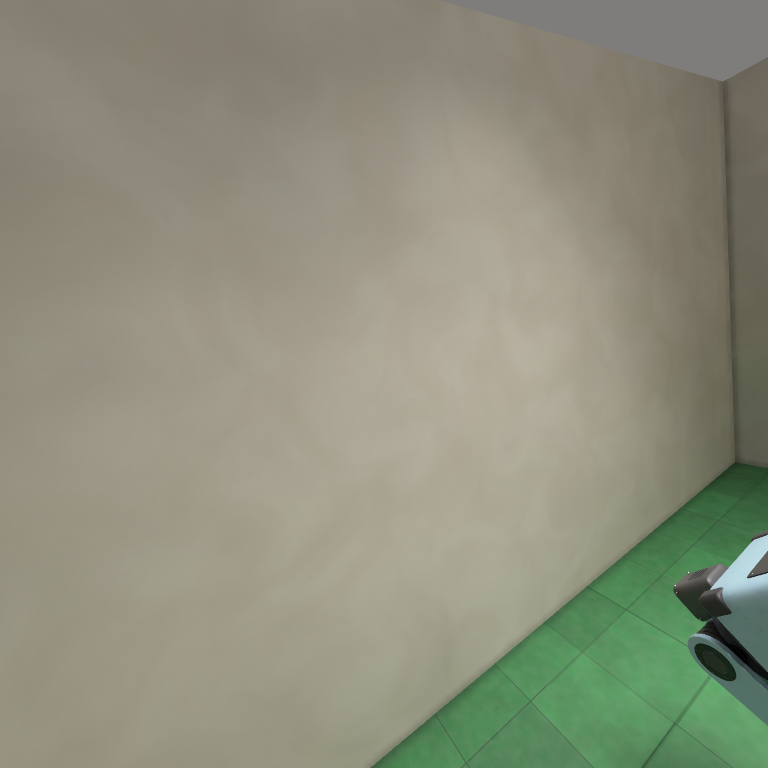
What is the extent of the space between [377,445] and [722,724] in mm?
1452

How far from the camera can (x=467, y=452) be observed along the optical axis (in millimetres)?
1307

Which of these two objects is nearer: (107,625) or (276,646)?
(107,625)

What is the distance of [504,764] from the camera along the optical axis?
1124 millimetres

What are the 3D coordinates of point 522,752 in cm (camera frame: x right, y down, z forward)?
(46.8, 124.4, 114.5)

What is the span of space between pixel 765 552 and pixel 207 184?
1.602 m

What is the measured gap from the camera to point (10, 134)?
27.45 inches

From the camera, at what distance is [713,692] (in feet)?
3.926

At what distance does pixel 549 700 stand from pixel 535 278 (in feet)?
5.377

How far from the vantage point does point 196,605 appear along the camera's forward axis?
2.973 feet

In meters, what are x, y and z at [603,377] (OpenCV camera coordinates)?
(1.089, -0.032, 1.682)

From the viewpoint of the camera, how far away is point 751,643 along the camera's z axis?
27.67 inches

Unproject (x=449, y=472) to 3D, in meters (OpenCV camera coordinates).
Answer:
(0.246, 0.332, 1.273)

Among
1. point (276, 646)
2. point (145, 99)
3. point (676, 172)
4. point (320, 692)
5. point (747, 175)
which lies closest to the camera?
point (145, 99)

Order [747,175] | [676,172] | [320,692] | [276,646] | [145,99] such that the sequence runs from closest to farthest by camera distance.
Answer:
[145,99] < [276,646] < [320,692] < [676,172] < [747,175]

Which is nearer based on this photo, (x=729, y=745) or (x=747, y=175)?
(x=729, y=745)

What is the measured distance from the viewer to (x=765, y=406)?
226.7 centimetres

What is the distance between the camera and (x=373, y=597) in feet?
3.786

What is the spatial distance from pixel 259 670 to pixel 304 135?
5.089ft

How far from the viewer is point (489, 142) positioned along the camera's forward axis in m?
1.269

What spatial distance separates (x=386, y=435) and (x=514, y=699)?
3.803 feet

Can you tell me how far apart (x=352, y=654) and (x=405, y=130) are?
5.703ft

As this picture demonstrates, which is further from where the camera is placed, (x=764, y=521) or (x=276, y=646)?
(x=764, y=521)
